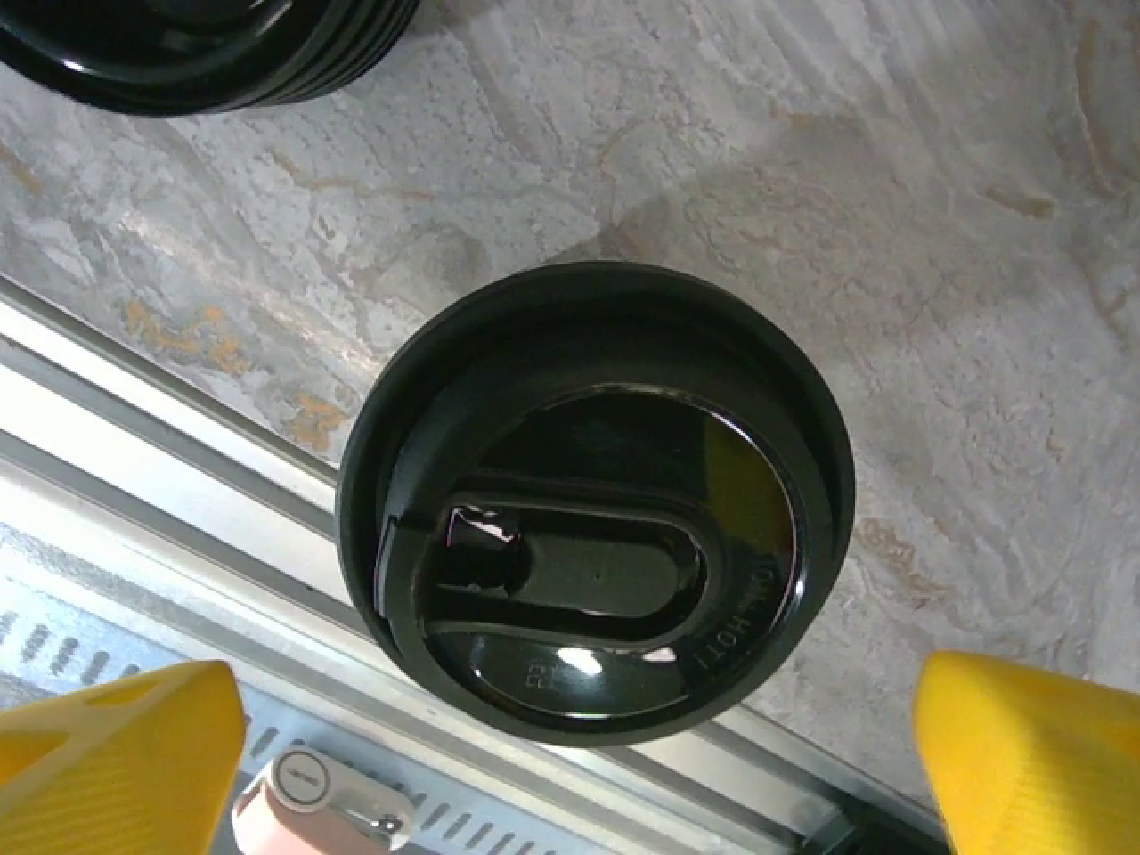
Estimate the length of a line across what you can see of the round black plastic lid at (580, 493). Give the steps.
Physical span ≈ 8.0 cm
Edges: (385, 374), (803, 629)
Apparent span = √((803 − 385)² + (629 − 374)²) = 490 px
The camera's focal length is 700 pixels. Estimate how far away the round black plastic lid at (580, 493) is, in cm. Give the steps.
Distance = focal length × physical span ÷ apparent span = 700 × 8.0 ÷ 490 = 11.4 cm
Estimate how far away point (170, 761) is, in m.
0.079
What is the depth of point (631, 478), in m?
0.105
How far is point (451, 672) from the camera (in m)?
0.114
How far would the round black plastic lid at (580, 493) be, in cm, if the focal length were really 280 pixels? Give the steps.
Distance = focal length × physical span ÷ apparent span = 280 × 8.0 ÷ 490 = 4.6 cm
